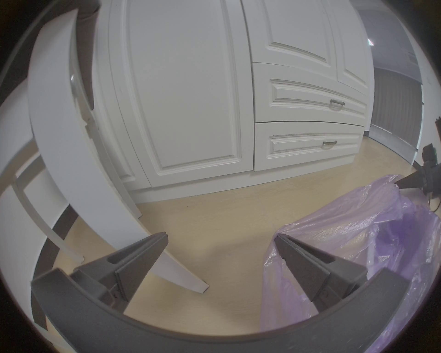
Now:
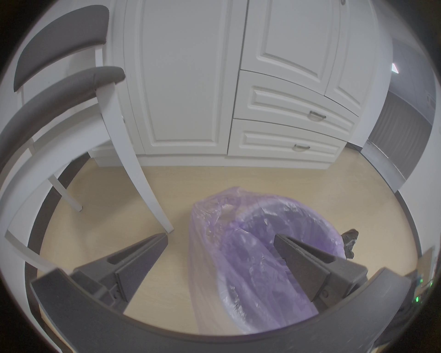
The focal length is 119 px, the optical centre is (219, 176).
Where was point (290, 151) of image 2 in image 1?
[320, 150]
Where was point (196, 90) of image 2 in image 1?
[205, 94]
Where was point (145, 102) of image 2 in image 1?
[142, 120]
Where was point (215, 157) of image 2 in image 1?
[239, 176]
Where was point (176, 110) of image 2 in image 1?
[184, 124]
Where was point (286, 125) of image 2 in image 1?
[312, 121]
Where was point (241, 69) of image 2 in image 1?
[253, 61]
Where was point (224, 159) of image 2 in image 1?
[250, 177]
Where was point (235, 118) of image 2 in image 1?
[257, 122]
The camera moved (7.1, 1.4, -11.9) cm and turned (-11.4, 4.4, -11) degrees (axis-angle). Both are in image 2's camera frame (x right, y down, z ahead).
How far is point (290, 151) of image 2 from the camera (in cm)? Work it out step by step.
In image 1: (320, 150)
Lens distortion: too large to triangulate
Estimated depth ~ 56.9 cm
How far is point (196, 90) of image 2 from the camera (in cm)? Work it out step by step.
In image 1: (205, 94)
Lens distortion: too large to triangulate
Estimated depth ~ 35.3 cm
